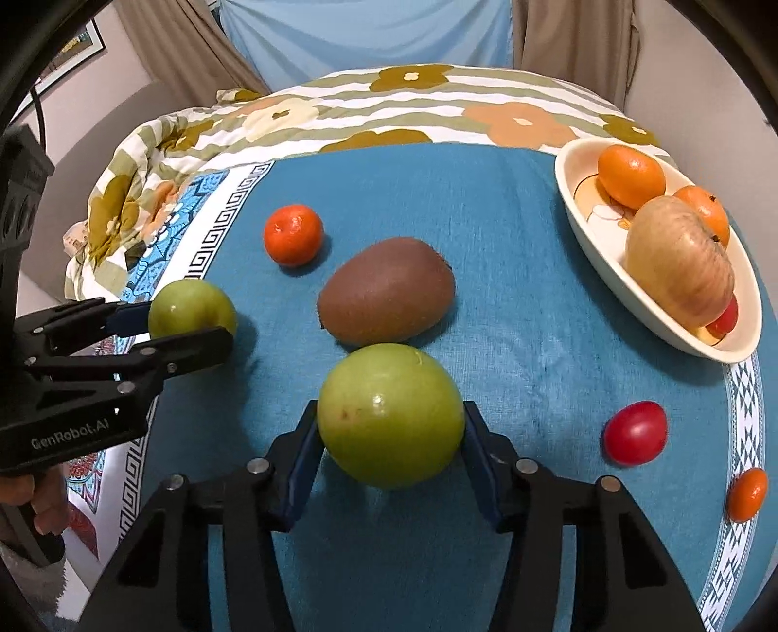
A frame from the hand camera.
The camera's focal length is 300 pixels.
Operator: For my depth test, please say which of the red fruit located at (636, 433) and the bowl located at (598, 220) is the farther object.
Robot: bowl
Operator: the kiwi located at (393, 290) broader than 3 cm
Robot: Yes.
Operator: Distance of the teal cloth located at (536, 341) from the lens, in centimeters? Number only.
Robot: 13.7
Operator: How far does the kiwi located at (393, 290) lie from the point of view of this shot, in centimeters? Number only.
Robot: 12.3
